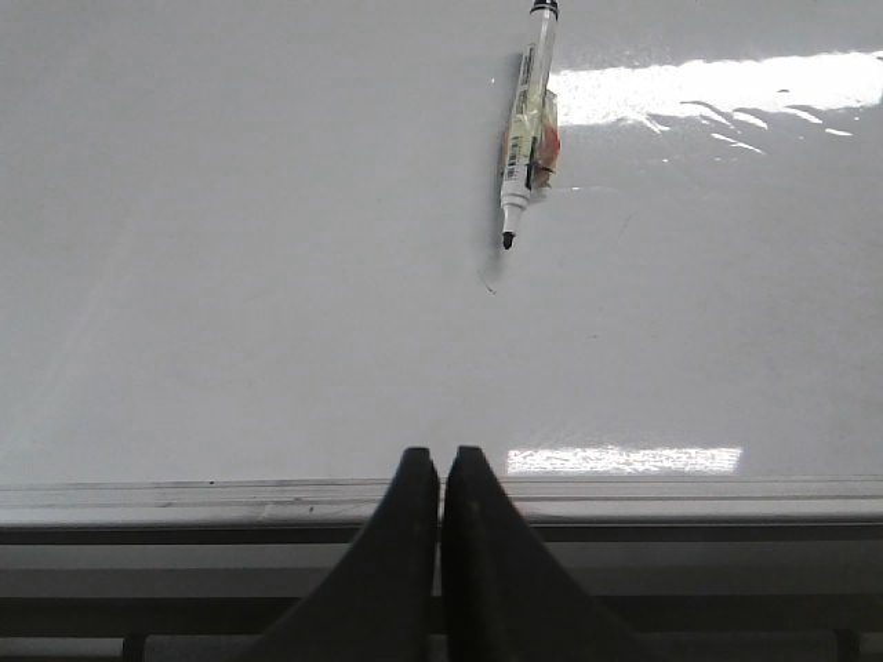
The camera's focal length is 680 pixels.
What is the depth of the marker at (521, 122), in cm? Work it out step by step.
Real span ≈ 1.7 cm
Edges: (509, 121), (542, 126)
Span in pixels = √((542 - 509)² + (126 - 121)²) = 33 px
Distance = focal length · real span / span in pixels = 680 · 1.7 / 33 = 35.0 cm
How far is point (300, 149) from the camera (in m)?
0.37
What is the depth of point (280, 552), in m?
0.31
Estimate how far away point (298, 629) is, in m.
0.07
